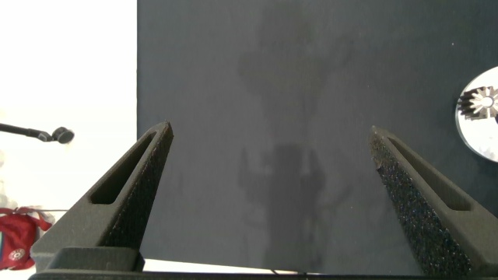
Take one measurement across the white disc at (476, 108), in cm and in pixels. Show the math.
True size: about 11.0 cm
Endpoints: (476, 77), (476, 153)
Size in pixels = 153 - 77 = 76 px
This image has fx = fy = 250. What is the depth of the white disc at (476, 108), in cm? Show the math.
Depth = focal length * true size / size in pixels = 250 * 11.0 / 76 = 36.2 cm
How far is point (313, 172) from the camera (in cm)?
40.5
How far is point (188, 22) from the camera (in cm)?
42.9
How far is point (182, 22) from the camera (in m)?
0.431
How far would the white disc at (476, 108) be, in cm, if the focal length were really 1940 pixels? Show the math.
Depth = focal length * true size / size in pixels = 1940 * 11.0 / 76 = 280.8 cm
